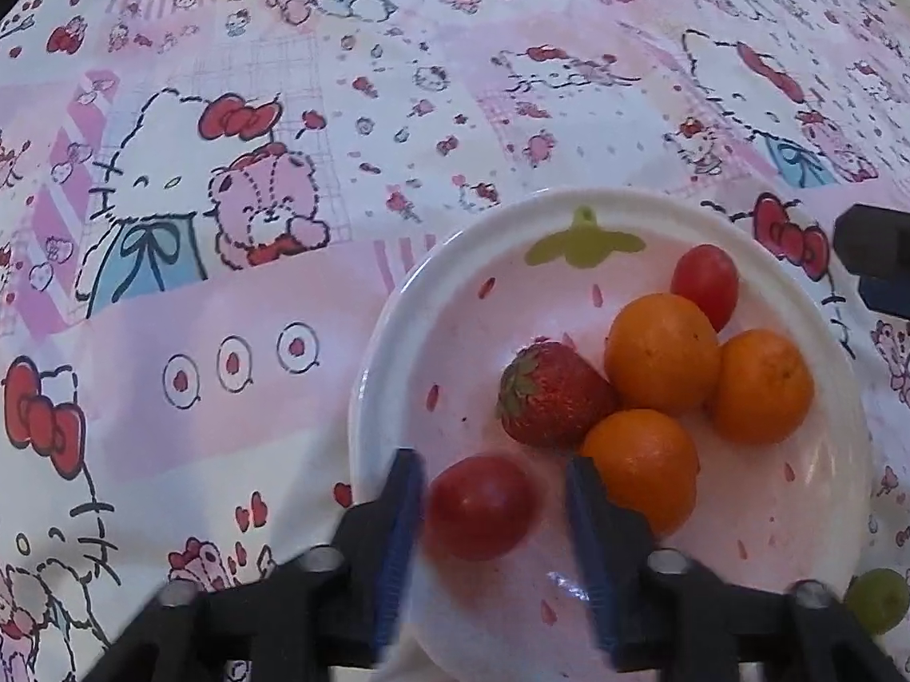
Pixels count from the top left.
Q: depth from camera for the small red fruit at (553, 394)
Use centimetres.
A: Along the camera's viewing axis, the small red fruit at (553, 394) is 14.7 centimetres out.
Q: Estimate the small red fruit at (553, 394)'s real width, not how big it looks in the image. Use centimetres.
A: In reality, the small red fruit at (553, 394) is 3.4 centimetres wide.
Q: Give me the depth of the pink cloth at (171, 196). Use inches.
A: From where the picture was taken, the pink cloth at (171, 196) is about 6.2 inches away.
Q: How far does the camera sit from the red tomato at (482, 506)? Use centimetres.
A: Looking through the camera, the red tomato at (482, 506) is about 11.2 centimetres away.
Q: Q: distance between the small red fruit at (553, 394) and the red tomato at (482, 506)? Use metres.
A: Taking depth into account, the small red fruit at (553, 394) and the red tomato at (482, 506) are 0.046 metres apart.
